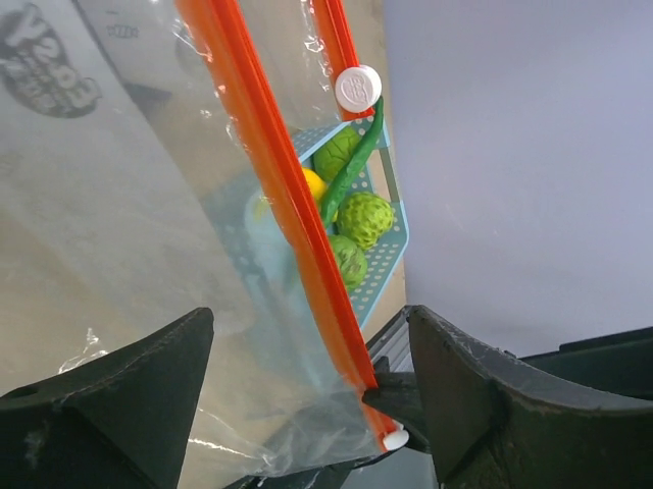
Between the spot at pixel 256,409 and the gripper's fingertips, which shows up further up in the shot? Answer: The gripper's fingertips.
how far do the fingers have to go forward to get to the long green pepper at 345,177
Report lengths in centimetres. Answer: 28.1 centimetres.
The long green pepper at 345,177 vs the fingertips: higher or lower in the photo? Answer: Higher.
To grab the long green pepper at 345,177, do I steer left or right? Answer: Right.
